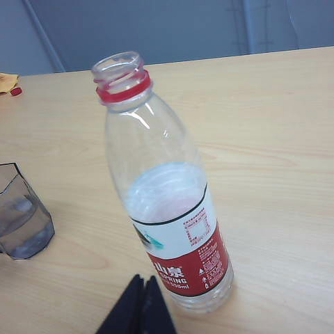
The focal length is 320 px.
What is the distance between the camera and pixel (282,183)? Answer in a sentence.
Its depth is about 38 centimeters.
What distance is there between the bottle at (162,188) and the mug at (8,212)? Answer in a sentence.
That's roughly 24 centimeters.
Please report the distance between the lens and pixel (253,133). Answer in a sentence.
That's 47 centimeters.
